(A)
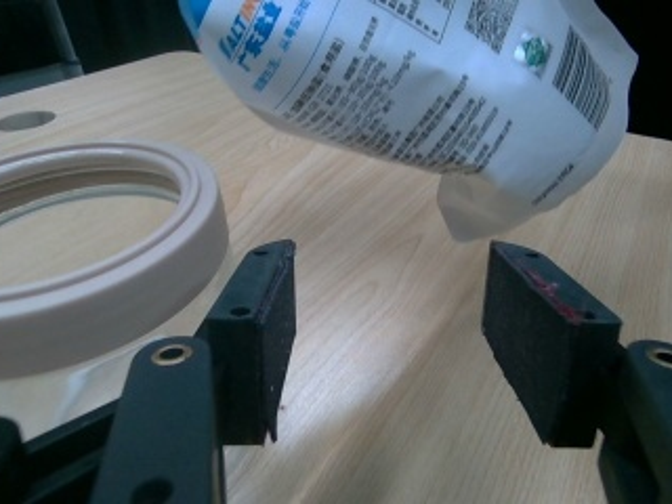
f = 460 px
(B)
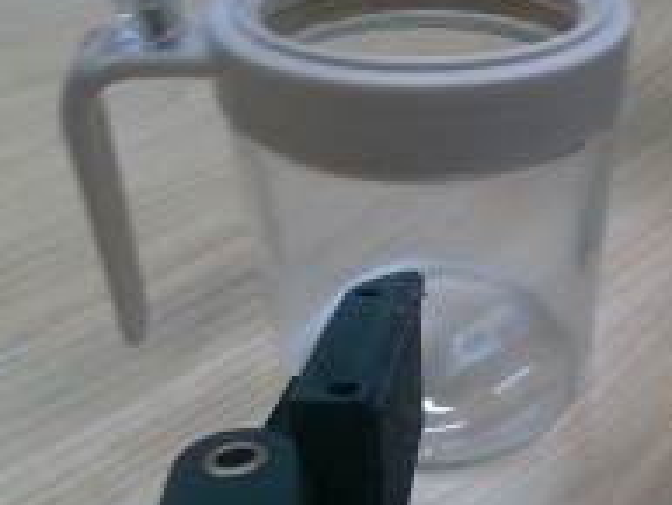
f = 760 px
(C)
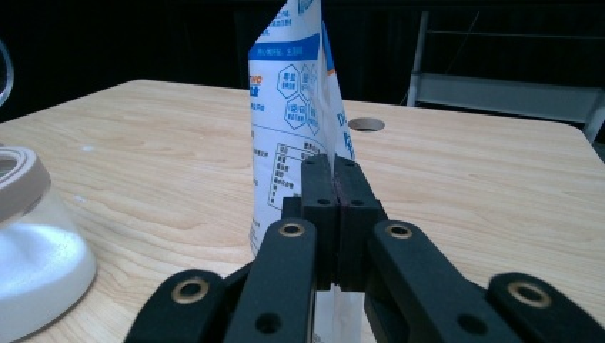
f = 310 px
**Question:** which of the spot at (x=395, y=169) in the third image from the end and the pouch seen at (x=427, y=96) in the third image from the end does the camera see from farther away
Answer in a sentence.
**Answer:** In terms of distance to the camera, between the spot at (x=395, y=169) in the third image from the end and the pouch seen at (x=427, y=96) in the third image from the end the larger belongs to the spot at (x=395, y=169) in the third image from the end.

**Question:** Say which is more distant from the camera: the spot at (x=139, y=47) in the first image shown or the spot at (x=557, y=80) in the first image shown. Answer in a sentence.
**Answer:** When the spot at (x=139, y=47) in the first image shown and the spot at (x=557, y=80) in the first image shown are compared by camera distance, the farther is the spot at (x=139, y=47) in the first image shown.

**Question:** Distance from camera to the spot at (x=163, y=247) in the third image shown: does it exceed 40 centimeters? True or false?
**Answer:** false

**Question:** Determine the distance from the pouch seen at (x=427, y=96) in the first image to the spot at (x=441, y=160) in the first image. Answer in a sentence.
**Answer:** The Euclidean distance from the pouch seen at (x=427, y=96) in the first image to the spot at (x=441, y=160) in the first image measures 2.4 centimeters.

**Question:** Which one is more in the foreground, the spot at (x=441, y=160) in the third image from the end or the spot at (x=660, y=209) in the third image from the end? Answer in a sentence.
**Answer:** Between the spot at (x=441, y=160) in the third image from the end and the spot at (x=660, y=209) in the third image from the end, the one more in the foreground is the spot at (x=441, y=160) in the third image from the end.

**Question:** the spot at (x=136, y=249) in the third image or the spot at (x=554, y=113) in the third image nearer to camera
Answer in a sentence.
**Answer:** Of the spot at (x=554, y=113) in the third image and the spot at (x=136, y=249) in the third image, the one nearer the lens is the spot at (x=136, y=249) in the third image.

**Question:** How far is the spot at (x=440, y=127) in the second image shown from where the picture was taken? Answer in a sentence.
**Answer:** The spot at (x=440, y=127) in the second image shown sits 11.7 centimeters from the camera.

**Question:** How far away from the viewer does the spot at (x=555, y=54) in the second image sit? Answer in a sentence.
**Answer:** From where the picture was taken, the spot at (x=555, y=54) in the second image is about 12.0 centimeters away.

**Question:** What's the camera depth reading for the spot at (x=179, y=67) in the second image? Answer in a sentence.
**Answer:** The camera sees the spot at (x=179, y=67) in the second image at a depth of 14.2 centimeters.

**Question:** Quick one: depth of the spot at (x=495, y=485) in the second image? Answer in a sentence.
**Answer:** Looking through the camera, the spot at (x=495, y=485) in the second image is about 16.2 centimeters away.

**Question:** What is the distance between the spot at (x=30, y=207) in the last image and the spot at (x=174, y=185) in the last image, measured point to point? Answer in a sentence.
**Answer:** Measured point to point, the spot at (x=30, y=207) in the last image and the spot at (x=174, y=185) in the last image are 15.0 centimeters apart.

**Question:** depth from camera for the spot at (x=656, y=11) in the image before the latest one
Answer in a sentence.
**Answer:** The range from the camera to the spot at (x=656, y=11) in the image before the latest one is 39.7 centimeters.

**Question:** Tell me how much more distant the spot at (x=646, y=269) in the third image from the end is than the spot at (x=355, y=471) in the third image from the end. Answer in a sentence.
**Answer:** Measured from the camera, the spot at (x=646, y=269) in the third image from the end sits behind the spot at (x=355, y=471) in the third image from the end by 8.1 centimeters.

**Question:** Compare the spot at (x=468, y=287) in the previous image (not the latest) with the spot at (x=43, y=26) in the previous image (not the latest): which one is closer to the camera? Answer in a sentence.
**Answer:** Between the spot at (x=468, y=287) in the previous image (not the latest) and the spot at (x=43, y=26) in the previous image (not the latest), the one closer to the camera is the spot at (x=468, y=287) in the previous image (not the latest).

